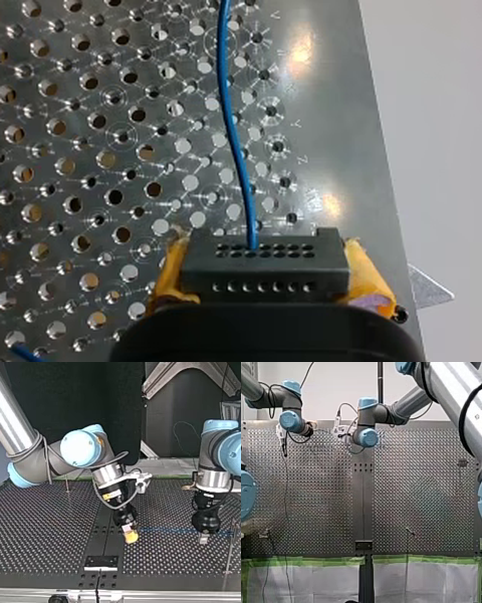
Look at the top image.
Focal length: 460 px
**What depth would a depth sensor at the camera report for the black connector @ [263, 267]?**
Approx. 10.6 centimetres.

**What depth would a depth sensor at the camera report for the spot at [0, 74]?**
Approx. 23.4 centimetres.

**What depth would a depth sensor at the camera report for the spot at [104, 215]?**
Approx. 23.8 centimetres.

